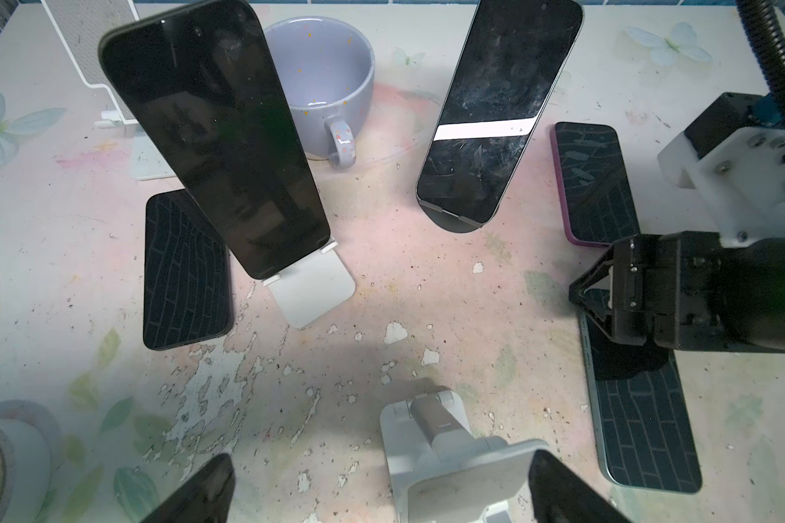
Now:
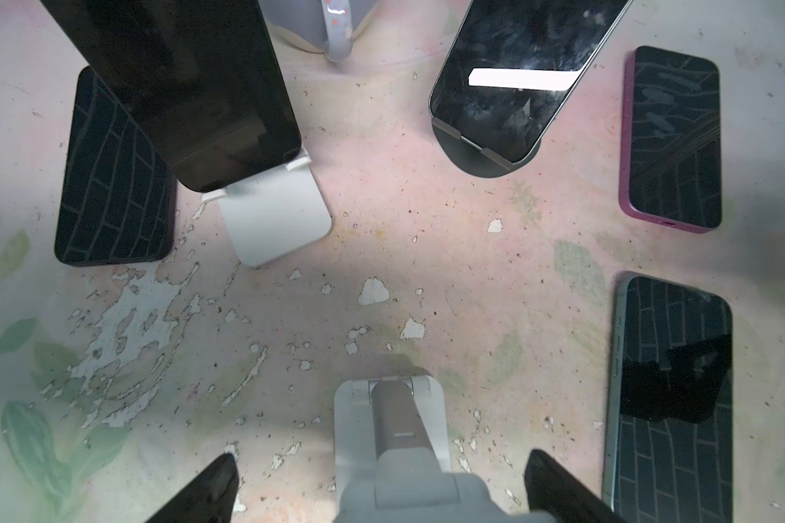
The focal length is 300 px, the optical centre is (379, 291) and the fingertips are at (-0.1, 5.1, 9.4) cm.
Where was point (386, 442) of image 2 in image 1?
[434, 432]
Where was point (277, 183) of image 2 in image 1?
[310, 262]
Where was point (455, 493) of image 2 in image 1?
[487, 446]
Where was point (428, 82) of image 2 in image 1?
[409, 169]
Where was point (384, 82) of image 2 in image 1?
[376, 174]
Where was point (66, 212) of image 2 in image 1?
[147, 309]
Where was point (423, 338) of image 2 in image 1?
[439, 362]
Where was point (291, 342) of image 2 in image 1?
[338, 382]
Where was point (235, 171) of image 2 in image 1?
[284, 259]
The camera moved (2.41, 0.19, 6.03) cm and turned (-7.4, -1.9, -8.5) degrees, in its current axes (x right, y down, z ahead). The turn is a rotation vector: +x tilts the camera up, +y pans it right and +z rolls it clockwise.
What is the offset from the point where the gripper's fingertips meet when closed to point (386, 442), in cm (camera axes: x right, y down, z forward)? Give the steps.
Same point in image 1: (434, 432)
Lens distortion: small
Corrected for the turn = (434, 432) rotated by (7.4, 1.9, 8.5) degrees = (423, 395)
Shift in y = 395 - 442 = -47 px
Pixels from centre = 395 - 291 = 104 px
Depth = (focal length * move down - pixels from centre * move ahead) / shift = (300 * 0.19 - 104 * 6.03) / (-47) = (57 - 627.12) / (-47) = -570.12 / (-47) = 12.1 cm
Right of the camera ≈ 0.3 cm
Down from the camera ≈ 5.7 cm
From the fingertips = (right, down, depth) - fingertips = (0.3, 5.7, 12.1) - (-0.1, 5.1, 9.4) = (0.4, 0.6, 2.7) cm
If I closed now, would that point be between the fingertips? no
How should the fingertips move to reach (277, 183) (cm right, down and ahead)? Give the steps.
Same point in image 1: (310, 262)
Lens distortion: small
Corrected for the turn = (310, 262) rotated by (7.4, 1.9, 8.5) degrees = (327, 213)
Shift in x = 327 - 277 = 50 px
Pixels from centre = 327 - 379 = -52 px
Depth = (focal length * move right - pixels from centre * move ahead) / shift = (300 * 2.41 - (-52) * 6.03) / 50 = (723 - (-313.56)) / 50 = 1036.56 / 50 = 20.7 cm
Right of the camera ≈ -7.1 cm
Down from the camera ≈ -7.0 cm
From the fingertips = (right, down, depth) - fingertips = (-7.1, -7.0, 20.7) - (-0.1, 5.1, 9.4) = (-7.0, -12.1, 11.3) cm
If I closed now, would that point be between the fingertips? no
